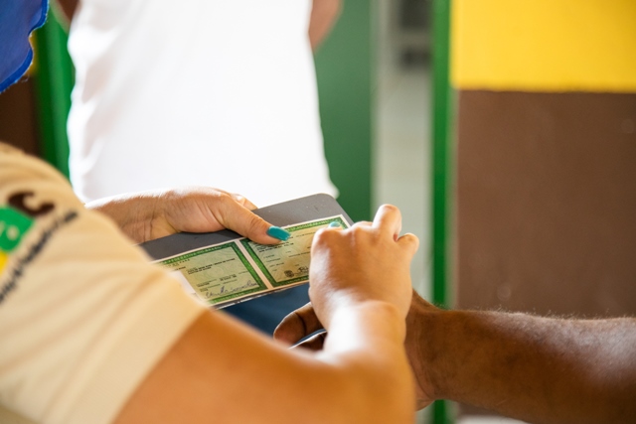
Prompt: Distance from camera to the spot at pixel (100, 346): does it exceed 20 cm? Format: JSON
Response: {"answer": true}

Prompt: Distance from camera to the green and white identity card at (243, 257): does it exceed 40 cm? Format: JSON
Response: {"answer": true}

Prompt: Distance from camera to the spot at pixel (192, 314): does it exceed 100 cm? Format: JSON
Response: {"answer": false}

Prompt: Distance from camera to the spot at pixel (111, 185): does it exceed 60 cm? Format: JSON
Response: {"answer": true}

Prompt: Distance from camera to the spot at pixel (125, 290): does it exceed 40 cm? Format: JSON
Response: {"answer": true}

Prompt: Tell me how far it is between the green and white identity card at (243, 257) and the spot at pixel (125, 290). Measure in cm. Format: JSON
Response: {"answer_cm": 29.2}

